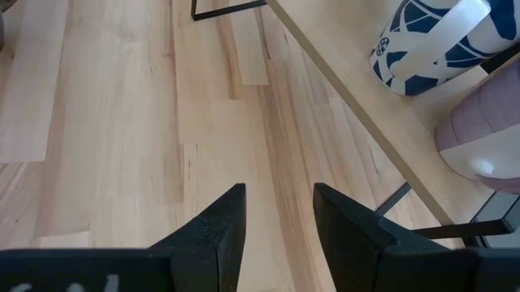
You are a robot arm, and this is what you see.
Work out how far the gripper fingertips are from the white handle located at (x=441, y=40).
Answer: approximately 15.3 cm
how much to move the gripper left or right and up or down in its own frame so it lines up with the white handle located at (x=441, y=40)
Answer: right by 10.9 cm, up by 6.2 cm
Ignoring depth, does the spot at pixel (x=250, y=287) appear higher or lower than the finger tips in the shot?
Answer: lower
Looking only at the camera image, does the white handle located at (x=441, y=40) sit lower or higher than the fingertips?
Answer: higher
